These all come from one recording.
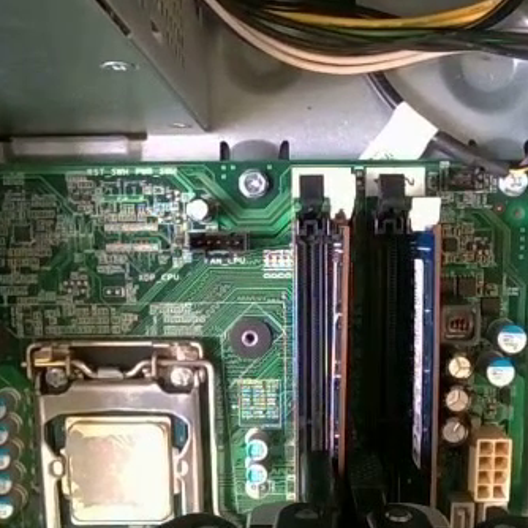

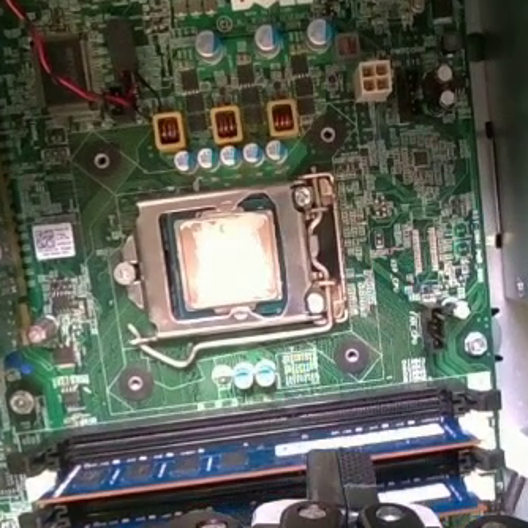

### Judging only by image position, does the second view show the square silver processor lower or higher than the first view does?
Higher

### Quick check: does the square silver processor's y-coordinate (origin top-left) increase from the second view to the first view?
Yes

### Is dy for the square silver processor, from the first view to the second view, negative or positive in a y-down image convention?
Negative

